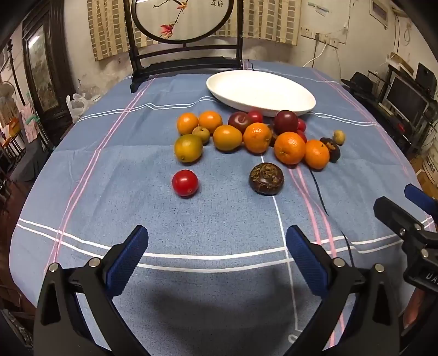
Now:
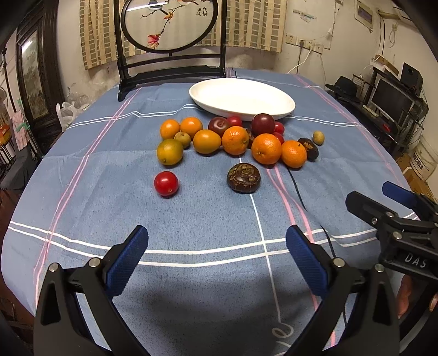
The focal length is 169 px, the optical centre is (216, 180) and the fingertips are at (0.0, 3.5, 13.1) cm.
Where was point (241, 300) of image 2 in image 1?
[260, 307]
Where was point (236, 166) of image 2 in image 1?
[259, 165]
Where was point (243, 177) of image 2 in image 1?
[266, 178]
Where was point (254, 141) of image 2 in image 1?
[277, 139]
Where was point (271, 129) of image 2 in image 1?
[294, 126]
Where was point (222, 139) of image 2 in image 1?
[244, 136]
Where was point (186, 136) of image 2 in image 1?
[205, 131]
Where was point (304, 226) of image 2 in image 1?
[326, 233]
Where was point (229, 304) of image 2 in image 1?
[249, 311]
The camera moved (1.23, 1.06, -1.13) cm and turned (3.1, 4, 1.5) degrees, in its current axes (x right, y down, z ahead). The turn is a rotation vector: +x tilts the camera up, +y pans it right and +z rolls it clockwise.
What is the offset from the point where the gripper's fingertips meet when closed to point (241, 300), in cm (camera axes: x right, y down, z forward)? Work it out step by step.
Same point in image 1: (260, 307)
Lens distortion: too large to triangulate
Depth ≈ 12.4 cm
Right of the camera ≈ 2.3 cm
Down from the camera ≈ 11.0 cm
Offset = (right, down, depth) - fingertips = (2.3, 11.0, 12.4) - (0.0, 3.5, 13.1) = (2.3, 7.5, -0.7) cm
Between the fingers? no
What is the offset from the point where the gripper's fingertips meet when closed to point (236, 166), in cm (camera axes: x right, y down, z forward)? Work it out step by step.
Same point in image 1: (259, 165)
Lens distortion: too large to triangulate
Depth ≈ 21.3 cm
Right of the camera = (x - centre x) × depth / focal length = (236 - 216) × 21.3 / 169 = 2.5 cm
Down from the camera = (y - centre y) × depth / focal length = (166 - 180) × 21.3 / 169 = -1.8 cm
Offset = (right, down, depth) - fingertips = (2.5, -1.8, 21.3) - (0.0, 3.5, 13.1) = (2.5, -5.3, 8.2) cm
Between the fingers? no
